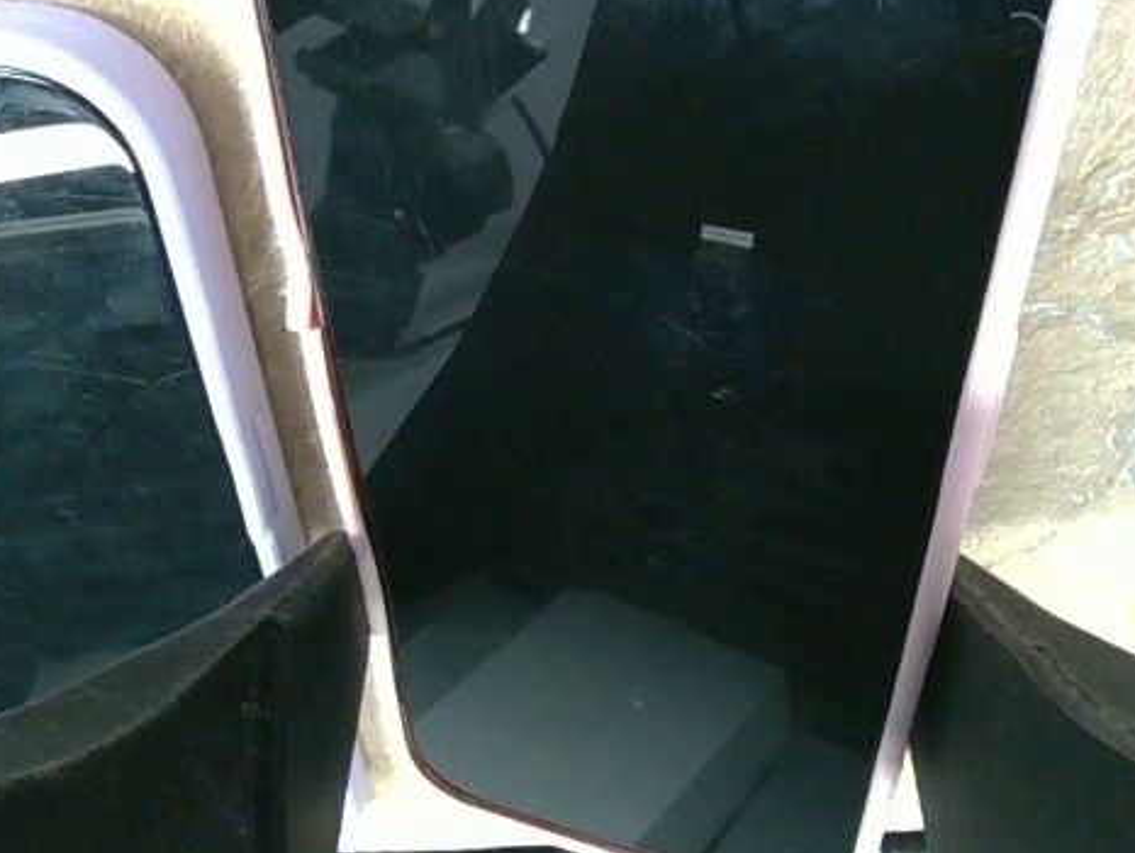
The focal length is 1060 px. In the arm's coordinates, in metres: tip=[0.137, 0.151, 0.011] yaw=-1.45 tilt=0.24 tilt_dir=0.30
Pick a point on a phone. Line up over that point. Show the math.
Phone: pixel (683, 69)
Spot straight below the gripper: (636, 554)
Error right in the picture ≈ 0.006 m
Error up in the picture ≈ 0.072 m
Picture right, in the arm's axes = (cos(yaw), sin(yaw)) = (cos(-1.45), sin(-1.45)) = (0.121, -0.993)
Picture up, in the arm's axes = (-sin(yaw), cos(yaw)) = (0.993, 0.121)
Move = error right × picture right + error up × picture up = 0.006 × (0.121, -0.993) + 0.072 × (0.993, 0.121) = (0.072, 0.003) m
Goal = tip + move = (0.137, 0.151) + (0.072, 0.003) = (0.209, 0.154) m
Length of the move = √(0.072² + 0.003²) = 0.072 m
Lined up already (within 0.02 m)? 0.072 ≥ 0.02, so no
